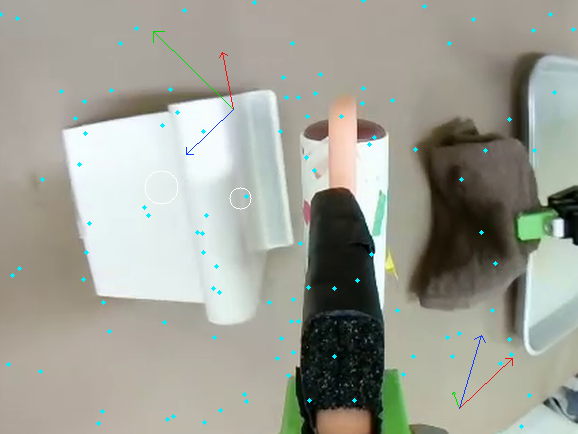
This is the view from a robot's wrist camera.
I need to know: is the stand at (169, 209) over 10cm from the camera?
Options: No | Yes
Yes
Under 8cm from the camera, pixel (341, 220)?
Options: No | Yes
No
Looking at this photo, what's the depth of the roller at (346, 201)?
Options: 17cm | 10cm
17cm
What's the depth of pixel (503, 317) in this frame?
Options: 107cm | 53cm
53cm
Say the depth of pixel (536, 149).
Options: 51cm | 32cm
51cm
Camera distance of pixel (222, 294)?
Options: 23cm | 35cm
23cm
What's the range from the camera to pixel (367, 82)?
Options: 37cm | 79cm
37cm
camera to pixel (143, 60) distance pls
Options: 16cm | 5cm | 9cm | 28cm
28cm
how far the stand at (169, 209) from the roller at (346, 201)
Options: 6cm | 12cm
12cm
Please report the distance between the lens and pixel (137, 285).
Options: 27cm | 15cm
27cm
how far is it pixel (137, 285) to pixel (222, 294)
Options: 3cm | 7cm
7cm
